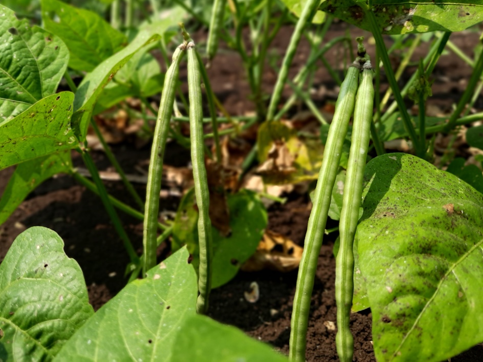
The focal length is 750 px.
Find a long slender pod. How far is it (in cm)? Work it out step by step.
Location: (199, 178)
Edge pixels: (192, 43), (204, 311)
Apparent size = √((204 - 192)² + (311 - 43)²) = 268 px
Actual size ≈ 15.0 cm
Distance from the camera = focal length × actual size / apparent size = 750 × 15.0 / 268 = 42.0 cm
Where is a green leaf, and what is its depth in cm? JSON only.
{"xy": [6, 146], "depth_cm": 41.4}
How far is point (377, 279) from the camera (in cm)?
35.4
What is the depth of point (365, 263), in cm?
36.0
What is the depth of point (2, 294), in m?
0.40
